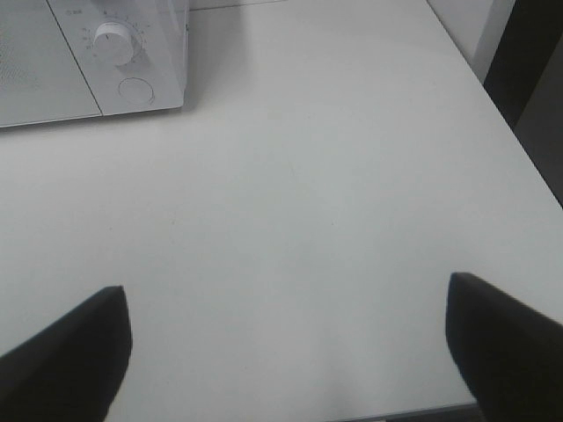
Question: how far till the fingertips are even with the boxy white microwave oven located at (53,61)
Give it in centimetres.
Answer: 36.2 centimetres

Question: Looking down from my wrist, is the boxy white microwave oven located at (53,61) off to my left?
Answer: Yes

